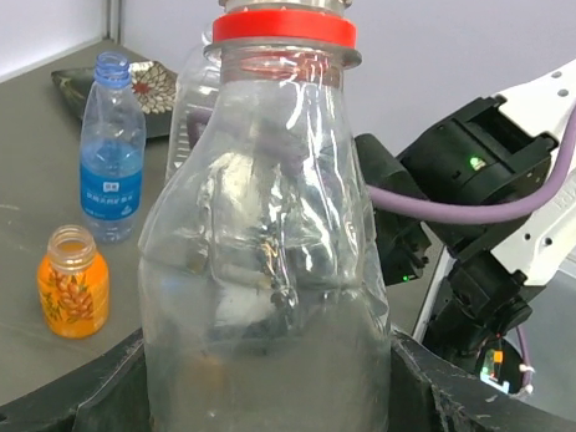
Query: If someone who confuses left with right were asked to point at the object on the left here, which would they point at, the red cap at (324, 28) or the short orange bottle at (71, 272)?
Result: the red cap
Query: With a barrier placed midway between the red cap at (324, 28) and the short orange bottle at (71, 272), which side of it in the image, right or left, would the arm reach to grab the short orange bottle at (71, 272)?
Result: left
